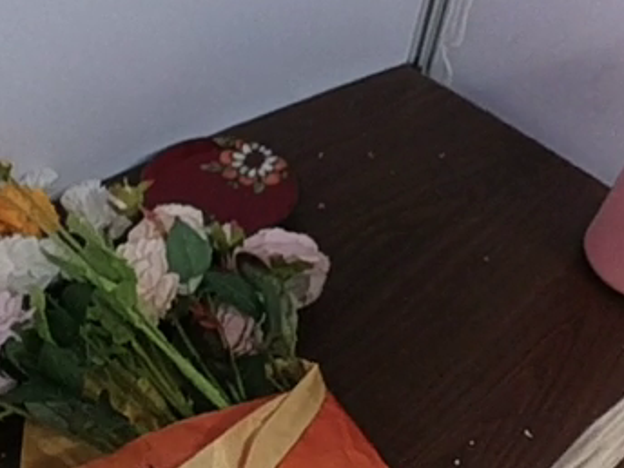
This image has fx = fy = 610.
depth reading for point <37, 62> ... 48.9 cm
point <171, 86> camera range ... 61.7 cm
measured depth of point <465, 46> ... 86.0 cm
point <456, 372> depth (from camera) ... 48.0 cm
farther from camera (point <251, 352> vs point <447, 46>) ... Point <447, 46>
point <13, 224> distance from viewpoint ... 46.3 cm
